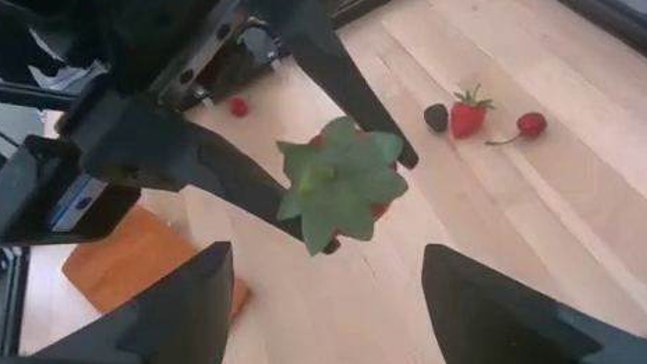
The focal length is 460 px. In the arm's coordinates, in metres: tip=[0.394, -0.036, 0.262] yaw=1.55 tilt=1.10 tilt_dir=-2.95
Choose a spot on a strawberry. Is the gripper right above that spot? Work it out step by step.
Strawberry: at (467, 110)
Going straight down, the gripper lands: below the image
Offset right in the image ≈ 0.071 m
Offset up in the image ≈ 0.279 m
Image right, in the arm's axes = (cos(yaw), sin(yaw)) = (cos(1.55), sin(1.55)) = (0.021, 1.000)
Image up, in the arm's axes = (-sin(yaw), cos(yaw)) = (-1.000, 0.021)
Move = offset right × image right + offset up × image up = 0.071 × (0.021, 1.000) + 0.279 × (-1.000, 0.021) = (-0.278, 0.077) m
New position = tip + move = (0.394, -0.036) + (-0.278, 0.077) = (0.116, 0.041) m
Length of the move = √((-0.278)² + 0.077²) = 0.288 m
Lined up (within 0.02 m)? 0.288 ≥ 0.02, so no
